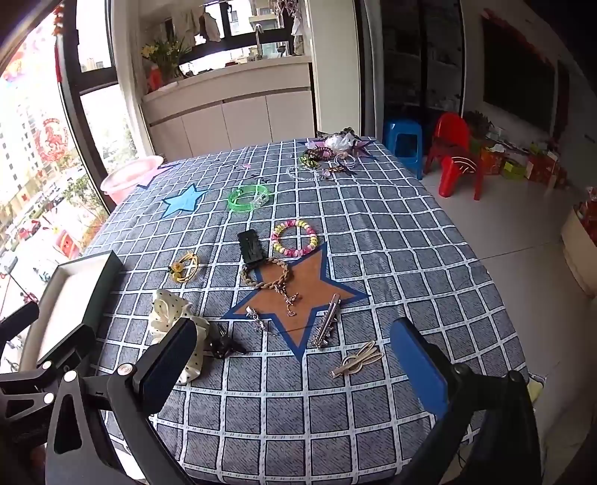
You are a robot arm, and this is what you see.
**Question:** Is the gap between the camera and the surface at (168, 97) smaller than 250 cm? Return a boolean.
**Answer:** True

**Question:** Is the gap between the camera and the surface at (287, 258) smaller than 54 cm? Return a boolean.
**Answer:** True

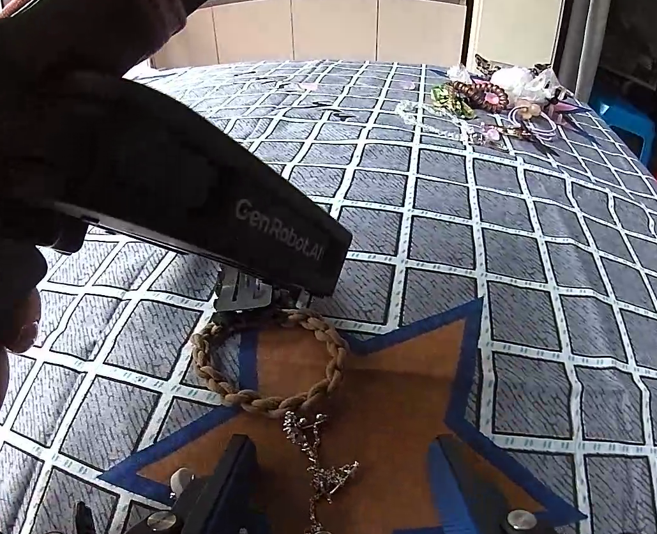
**Question:** Is the gap between the camera and the surface at (568, 437) smaller than 7 cm? Return a boolean.
**Answer:** False

**Question:** Is the gap between the camera and the surface at (327, 114) smaller than 20 cm? Return a boolean.
**Answer:** False

